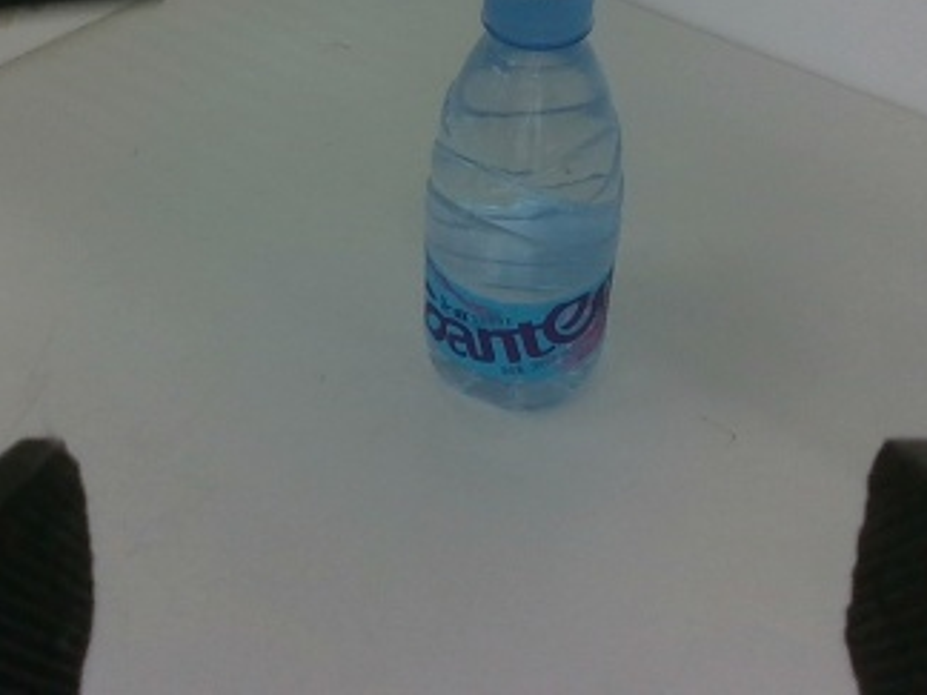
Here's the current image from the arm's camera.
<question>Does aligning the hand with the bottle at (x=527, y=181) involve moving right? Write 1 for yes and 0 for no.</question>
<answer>1</answer>
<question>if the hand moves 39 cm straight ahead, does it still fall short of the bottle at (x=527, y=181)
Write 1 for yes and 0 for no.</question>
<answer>0</answer>
